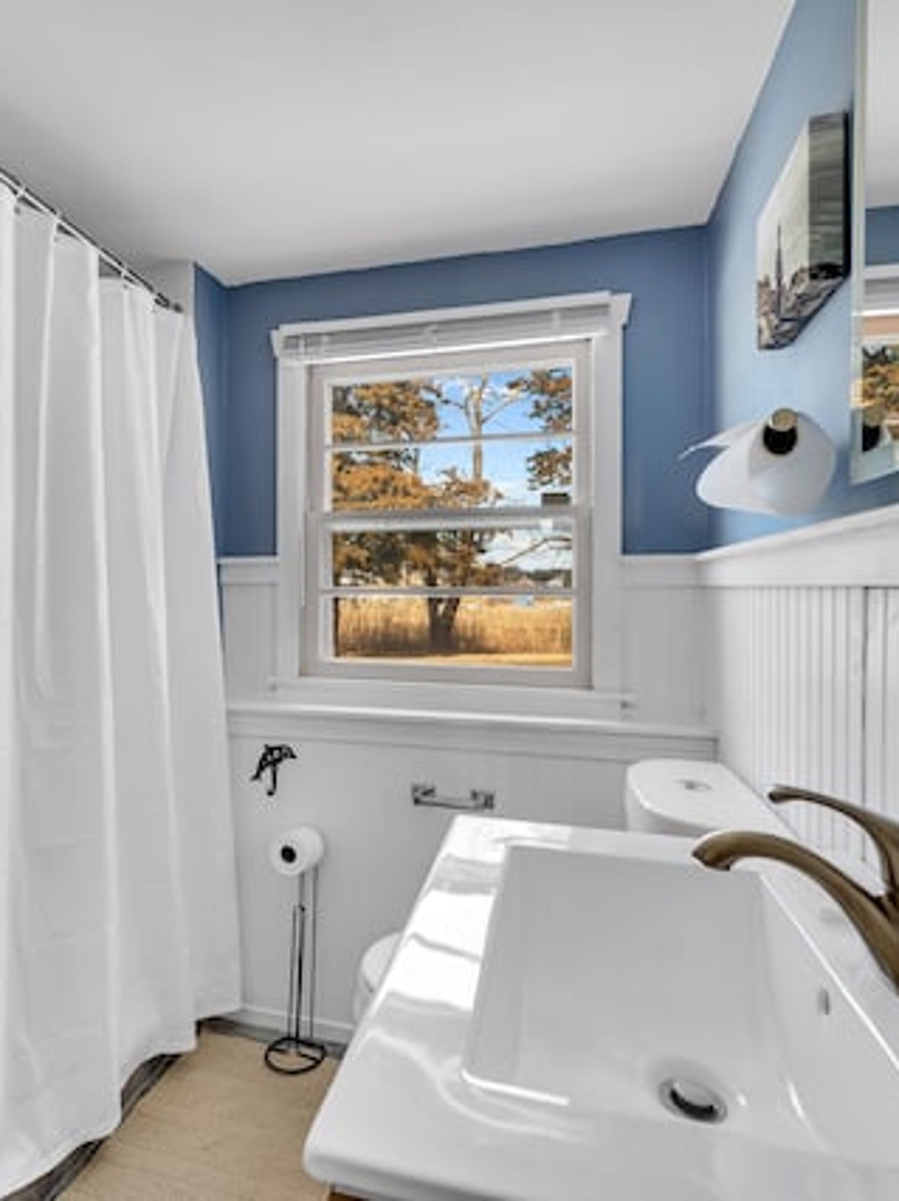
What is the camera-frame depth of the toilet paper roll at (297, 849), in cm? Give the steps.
Edge pixels: (269, 852), (325, 852)
Real span across the line of sight: about 15.4 cm
Span in pixels = 325 - 269 = 56 px
Focal length: about 750 px
Distance from the camera = focal length * real span / span in pixels = 750 * 15.4 / 56 = 206.2 cm
